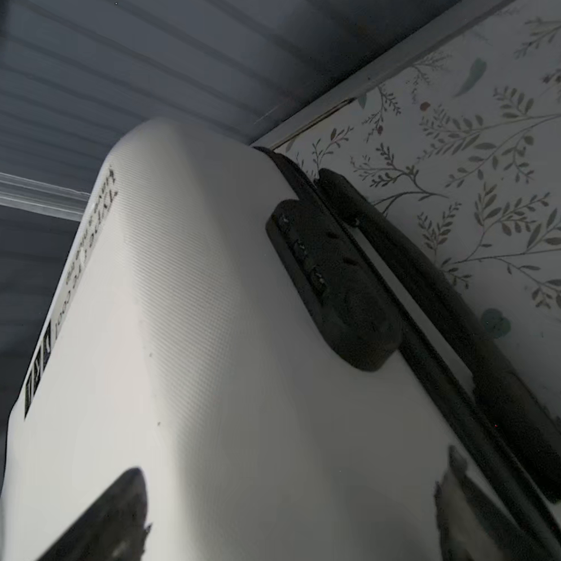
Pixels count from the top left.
Question: In this wrist-cam shot, is the luggage located at (224, 259) on the left or the right side of the fingers?
Answer: Left.

Question: up or down in the picture so the gripper points at the luggage located at (224, 259)
Answer: Up.

Question: How far ahead, along the approach direction, is the luggage located at (224, 259) from the gripper fingers?
Answer: 72 mm.

